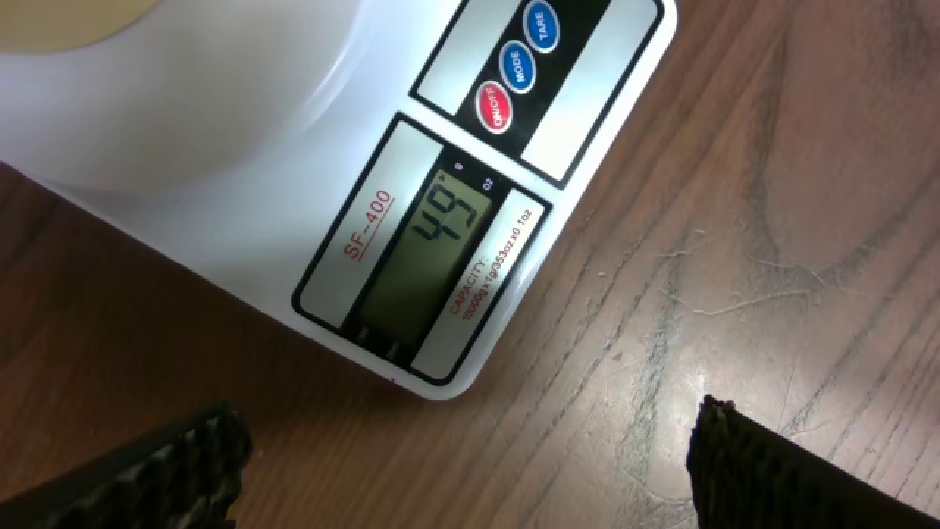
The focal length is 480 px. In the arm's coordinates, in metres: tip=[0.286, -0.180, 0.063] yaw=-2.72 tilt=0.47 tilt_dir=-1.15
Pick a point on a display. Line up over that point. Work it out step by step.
Display: pixel (400, 309)
Going straight down, the gripper lands at: (470, 374)
Gap right in the picture ≈ -0.022 m
Gap up in the picture ≈ 0.021 m
Picture right, in the arm's axes = (cos(yaw), sin(yaw)) = (cos(-2.72), sin(-2.72)) = (-0.912, -0.409)
Picture up, in the arm's axes = (-sin(yaw), cos(yaw)) = (0.409, -0.912)
Move = gap right · picture right + gap up · picture up = -0.022 · (-0.912, -0.409) + 0.021 · (0.409, -0.912) = (0.029, -0.010) m
Goal = tip + move = (0.286, -0.180) + (0.029, -0.010) = (0.315, -0.190) m
Length of the move = √(0.029² + (-0.010)²) = 0.031 m
Lined up before the move (within 0.02 m)? 0.031 ≥ 0.02, so no
